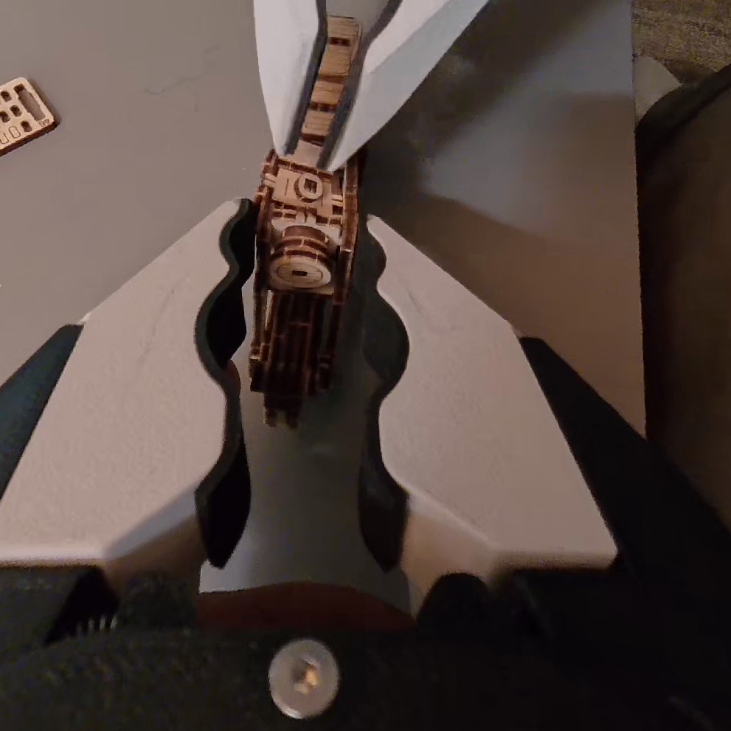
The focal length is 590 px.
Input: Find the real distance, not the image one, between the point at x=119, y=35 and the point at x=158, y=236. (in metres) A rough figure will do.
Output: roughly 0.10 meters
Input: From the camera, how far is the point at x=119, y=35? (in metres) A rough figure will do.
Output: 0.21 meters.
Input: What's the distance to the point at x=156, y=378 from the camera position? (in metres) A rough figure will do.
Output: Estimated at 0.08 meters.
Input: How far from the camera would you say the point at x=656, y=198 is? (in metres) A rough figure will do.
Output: Somewhere near 0.21 meters.
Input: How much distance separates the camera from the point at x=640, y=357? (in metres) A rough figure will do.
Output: Looks like 0.19 meters.
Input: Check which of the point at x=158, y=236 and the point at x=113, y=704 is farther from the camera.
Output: My answer is the point at x=158, y=236.
